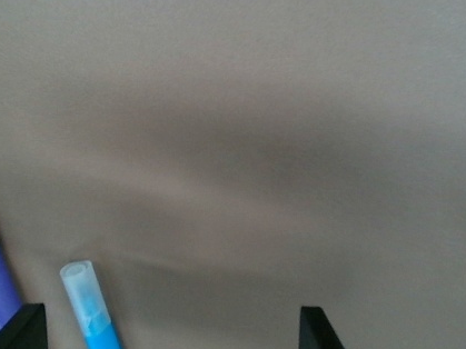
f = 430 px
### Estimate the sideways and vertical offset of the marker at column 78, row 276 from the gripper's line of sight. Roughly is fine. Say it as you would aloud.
Left by forty-nine millimetres, then up by zero millimetres

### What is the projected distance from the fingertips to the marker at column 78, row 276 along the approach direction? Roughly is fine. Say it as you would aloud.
Forty millimetres

